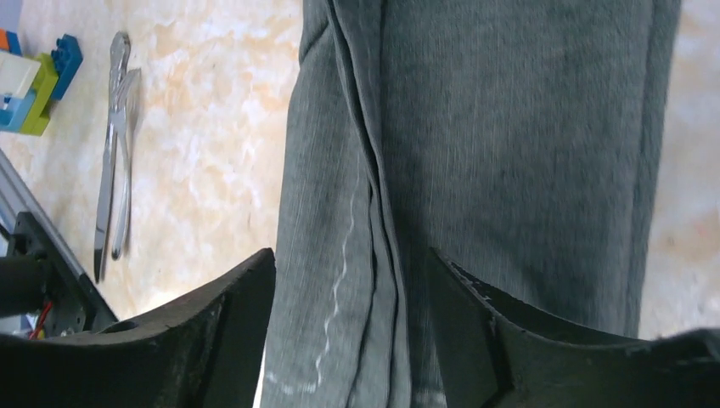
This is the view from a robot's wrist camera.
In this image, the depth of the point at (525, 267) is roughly 15 centimetres.
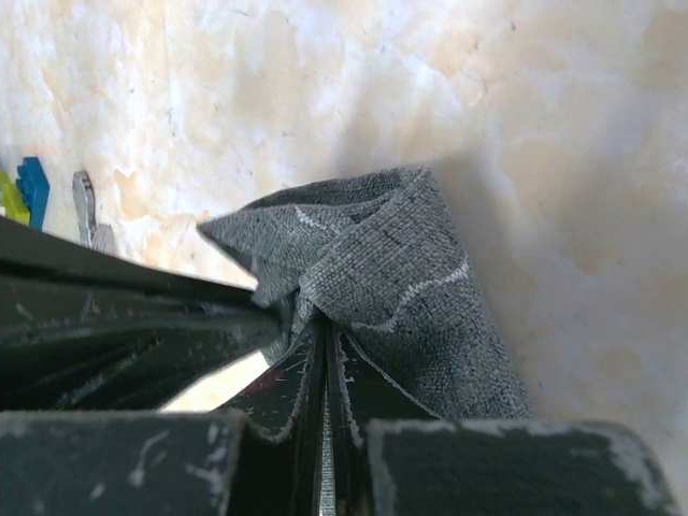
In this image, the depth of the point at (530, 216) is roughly 11 centimetres.
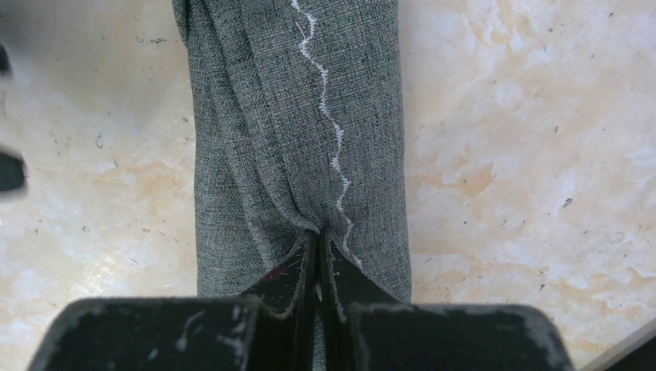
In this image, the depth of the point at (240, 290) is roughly 16 centimetres.
